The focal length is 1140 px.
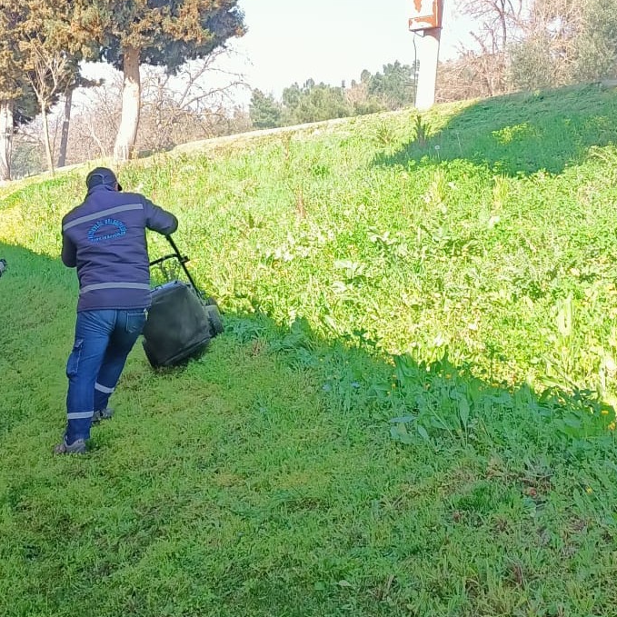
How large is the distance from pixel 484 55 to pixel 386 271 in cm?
2931

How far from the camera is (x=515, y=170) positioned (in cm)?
1153

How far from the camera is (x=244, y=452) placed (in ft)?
21.5

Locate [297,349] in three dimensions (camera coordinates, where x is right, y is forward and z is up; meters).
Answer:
(-0.08, 8.01, -0.27)

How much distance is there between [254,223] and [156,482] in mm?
6609

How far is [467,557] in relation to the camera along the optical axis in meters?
4.71

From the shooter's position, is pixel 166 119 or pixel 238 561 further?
pixel 166 119

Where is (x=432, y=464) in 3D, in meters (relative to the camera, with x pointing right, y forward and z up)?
(0.58, 5.63, -0.73)

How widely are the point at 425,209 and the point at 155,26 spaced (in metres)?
23.5

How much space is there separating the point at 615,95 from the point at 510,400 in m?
9.68

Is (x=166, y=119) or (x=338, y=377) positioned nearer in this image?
(x=338, y=377)

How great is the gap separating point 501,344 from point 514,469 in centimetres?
165

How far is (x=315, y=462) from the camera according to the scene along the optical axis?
6.06 metres

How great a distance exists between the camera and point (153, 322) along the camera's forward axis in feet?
28.1

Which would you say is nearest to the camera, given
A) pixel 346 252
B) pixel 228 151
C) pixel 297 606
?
pixel 297 606

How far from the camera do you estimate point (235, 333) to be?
8943 mm

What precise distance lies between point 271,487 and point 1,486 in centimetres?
211

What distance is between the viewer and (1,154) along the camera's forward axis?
4242 cm

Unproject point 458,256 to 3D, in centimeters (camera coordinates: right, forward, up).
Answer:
(115, 893, 41)

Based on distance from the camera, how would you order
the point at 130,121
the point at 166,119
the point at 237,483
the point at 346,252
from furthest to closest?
the point at 166,119 → the point at 130,121 → the point at 346,252 → the point at 237,483

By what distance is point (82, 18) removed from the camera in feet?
104

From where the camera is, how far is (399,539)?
499cm

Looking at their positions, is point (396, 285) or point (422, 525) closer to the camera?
point (422, 525)
